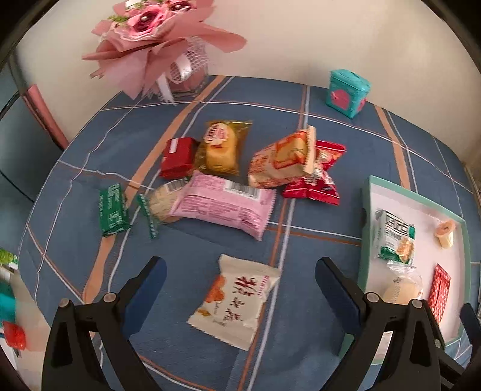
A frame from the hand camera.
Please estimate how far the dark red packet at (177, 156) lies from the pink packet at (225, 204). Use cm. roughly 11.2 cm
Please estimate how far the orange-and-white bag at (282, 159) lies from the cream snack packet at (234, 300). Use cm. roughly 14.4 cm
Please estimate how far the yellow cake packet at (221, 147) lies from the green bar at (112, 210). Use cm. roughly 16.5 cm
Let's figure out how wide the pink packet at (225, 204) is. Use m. roughly 0.047 m
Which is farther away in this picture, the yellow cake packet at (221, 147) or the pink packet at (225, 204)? the yellow cake packet
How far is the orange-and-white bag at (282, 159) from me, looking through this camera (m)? roughly 0.178 m
